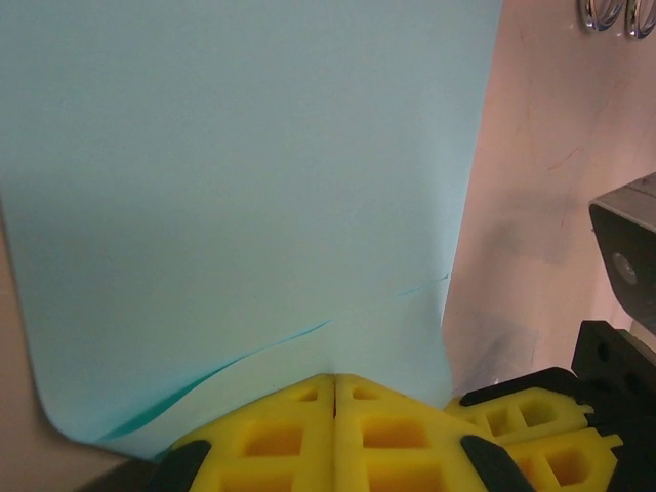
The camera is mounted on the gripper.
Looking through the camera, the point at (125, 94) is about 2.0 inches away.
Measured from the camera, the closer of the point at (545, 298) and the point at (428, 54) is the point at (428, 54).
The distance from the camera to the point at (595, 328) is 5.9 inches.
The point at (549, 158) appears at a camera distance of 6.3 inches.
Along the camera's viewing axis, the point at (497, 25) is 4.2 inches out.
The camera's distance to the point at (609, 300) comes out to 14.0 inches.
